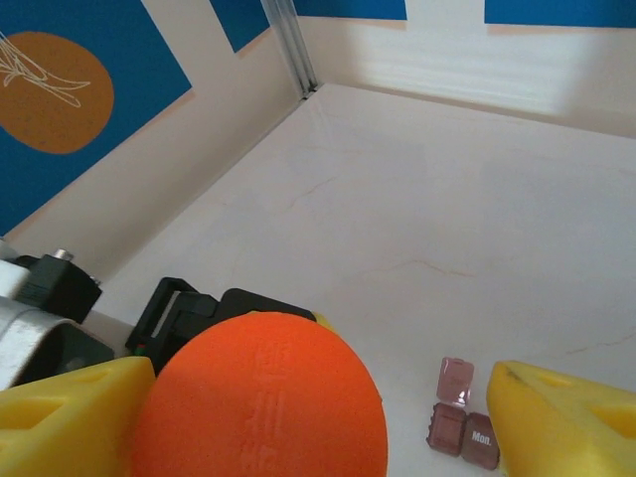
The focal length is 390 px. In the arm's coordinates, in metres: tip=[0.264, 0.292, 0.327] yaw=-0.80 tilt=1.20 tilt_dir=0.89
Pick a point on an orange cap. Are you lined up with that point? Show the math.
Orange cap: pixel (258, 397)
Where the gripper would land if lowered straight down: (321, 378)
Offset right in the image ≈ -0.008 m
Offset up in the image ≈ -0.011 m
Image right, in the arm's axes = (cos(yaw), sin(yaw)) = (cos(-0.80), sin(-0.80)) = (0.697, -0.717)
Image up, in the arm's axes = (-sin(yaw), cos(yaw)) = (0.717, 0.697)
Move = offset right × image right + offset up × image up = -0.008 × (0.697, -0.717) + (-0.011) × (0.717, 0.697) = (-0.013, -0.002) m
Target = tip + move = (0.264, 0.292) + (-0.013, -0.002) = (0.251, 0.290) m
Distance to move = √((-0.013)² + (-0.002)²) = 0.013 m
Lined up (within 0.02 m)? 0.013 < 0.02, so yes
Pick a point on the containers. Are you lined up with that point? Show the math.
Containers: pixel (463, 428)
Where the gripper would land if lowered straight down: (321, 378)
Offset right in the image ≈ 0.042 m
Offset up in the image ≈ 0.060 m (as if seen from straight overhead; perspective puts the point's pixel below the landing spot)
Image right, in the arm's axes = (cos(yaw), sin(yaw)) = (cos(-0.80), sin(-0.80)) = (0.697, -0.717)
Image up, in the arm's axes = (-sin(yaw), cos(yaw)) = (0.717, 0.697)
Move = offset right × image right + offset up × image up = 0.042 × (0.697, -0.717) + 0.060 × (0.717, 0.697) = (0.072, 0.012) m
Target = tip + move = (0.264, 0.292) + (0.072, 0.012) = (0.336, 0.304) m
Distance to move = √(0.072² + 0.012²) = 0.073 m
Lined up (within 0.02 m)? 0.073 ≥ 0.02, so no
